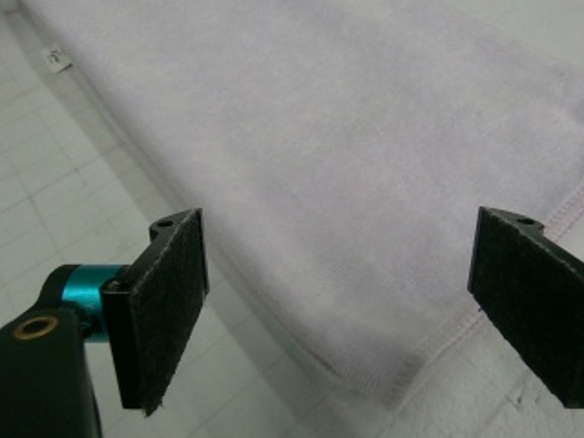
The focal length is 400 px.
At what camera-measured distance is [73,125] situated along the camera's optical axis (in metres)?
0.210

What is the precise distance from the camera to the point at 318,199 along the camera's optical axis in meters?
0.171

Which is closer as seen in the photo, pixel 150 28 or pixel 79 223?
pixel 79 223

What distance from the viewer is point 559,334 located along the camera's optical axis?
71mm

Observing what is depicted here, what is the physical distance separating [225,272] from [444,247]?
0.087 metres

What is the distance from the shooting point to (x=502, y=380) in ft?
0.426

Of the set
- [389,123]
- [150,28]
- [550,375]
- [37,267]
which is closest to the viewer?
[550,375]

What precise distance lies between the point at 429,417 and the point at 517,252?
0.070 m

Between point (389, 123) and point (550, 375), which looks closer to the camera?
point (550, 375)

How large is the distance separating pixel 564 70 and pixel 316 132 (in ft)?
0.418

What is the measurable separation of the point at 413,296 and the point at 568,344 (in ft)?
0.253

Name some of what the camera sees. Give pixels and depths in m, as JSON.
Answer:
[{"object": "small white tag", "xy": [55, 61], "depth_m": 0.241}]

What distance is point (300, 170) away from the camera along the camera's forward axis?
18.0cm

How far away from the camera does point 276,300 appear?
144 millimetres

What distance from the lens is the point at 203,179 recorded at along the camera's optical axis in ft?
0.577

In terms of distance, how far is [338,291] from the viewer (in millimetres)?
147

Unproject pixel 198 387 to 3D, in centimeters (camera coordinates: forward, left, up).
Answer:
(13.5, 3.2, -5.8)

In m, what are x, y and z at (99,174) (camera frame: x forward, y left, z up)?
(0.190, 0.092, 0.021)
